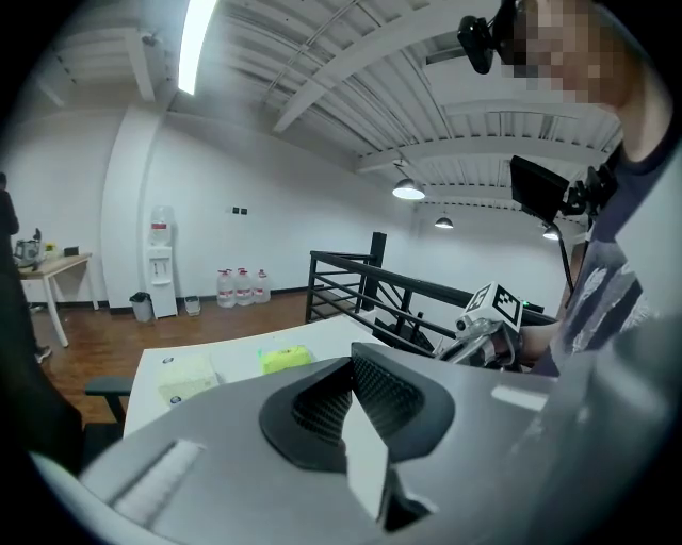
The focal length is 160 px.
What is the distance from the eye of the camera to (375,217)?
3981mm

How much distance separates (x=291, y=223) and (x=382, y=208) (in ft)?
8.28

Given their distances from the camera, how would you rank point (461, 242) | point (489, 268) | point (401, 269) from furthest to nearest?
point (401, 269)
point (461, 242)
point (489, 268)

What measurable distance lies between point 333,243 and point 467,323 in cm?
315.9

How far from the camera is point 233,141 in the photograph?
1.71 meters

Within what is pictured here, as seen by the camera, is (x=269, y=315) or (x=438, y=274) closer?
(x=269, y=315)

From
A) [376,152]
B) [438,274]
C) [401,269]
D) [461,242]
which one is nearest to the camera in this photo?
[376,152]

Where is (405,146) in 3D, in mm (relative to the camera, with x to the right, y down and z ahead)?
(1012, -2077, 2226)

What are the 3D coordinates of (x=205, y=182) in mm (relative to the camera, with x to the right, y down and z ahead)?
(-1923, -1202, 1639)

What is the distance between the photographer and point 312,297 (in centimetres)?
170.4

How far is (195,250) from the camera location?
174.7cm

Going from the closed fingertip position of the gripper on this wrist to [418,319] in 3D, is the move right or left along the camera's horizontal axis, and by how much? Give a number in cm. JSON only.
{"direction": "right", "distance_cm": 42.3}

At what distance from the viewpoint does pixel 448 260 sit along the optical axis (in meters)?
4.16

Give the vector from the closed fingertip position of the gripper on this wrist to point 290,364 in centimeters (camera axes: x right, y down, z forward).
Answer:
(-15.6, 20.4, 27.7)

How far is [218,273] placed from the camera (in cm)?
197.5

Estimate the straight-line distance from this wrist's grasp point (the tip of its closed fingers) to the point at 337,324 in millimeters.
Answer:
651

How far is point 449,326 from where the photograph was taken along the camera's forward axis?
343.6cm

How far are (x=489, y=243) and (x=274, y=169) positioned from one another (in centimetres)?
510.0

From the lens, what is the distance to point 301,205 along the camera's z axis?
8.786ft

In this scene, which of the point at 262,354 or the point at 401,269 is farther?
the point at 401,269

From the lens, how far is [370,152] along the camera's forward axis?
2809mm

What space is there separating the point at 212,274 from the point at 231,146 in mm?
1902

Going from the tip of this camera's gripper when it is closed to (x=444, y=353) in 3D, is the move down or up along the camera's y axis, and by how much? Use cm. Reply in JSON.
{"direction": "down", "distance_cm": 8.5}

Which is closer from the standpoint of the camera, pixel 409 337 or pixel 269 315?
pixel 269 315

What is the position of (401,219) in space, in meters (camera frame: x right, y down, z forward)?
(1.755, -1.566, 4.780)

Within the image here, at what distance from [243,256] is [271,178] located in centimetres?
130.6

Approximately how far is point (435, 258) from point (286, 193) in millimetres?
4262
